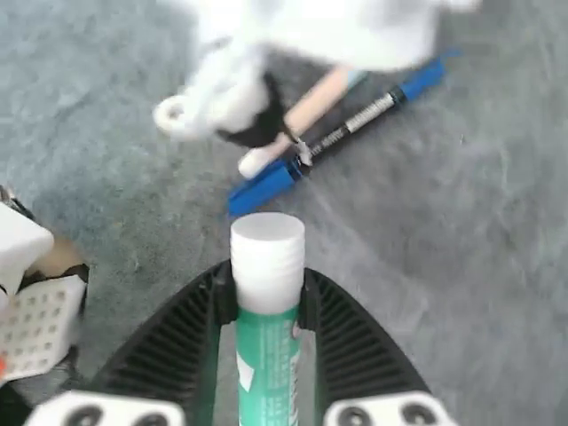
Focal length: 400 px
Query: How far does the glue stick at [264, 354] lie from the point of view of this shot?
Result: about 124 mm
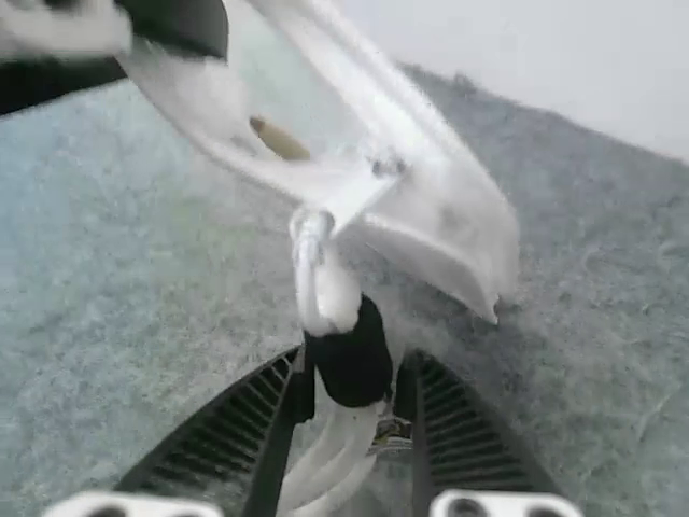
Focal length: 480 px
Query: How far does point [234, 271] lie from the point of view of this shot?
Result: about 299 mm
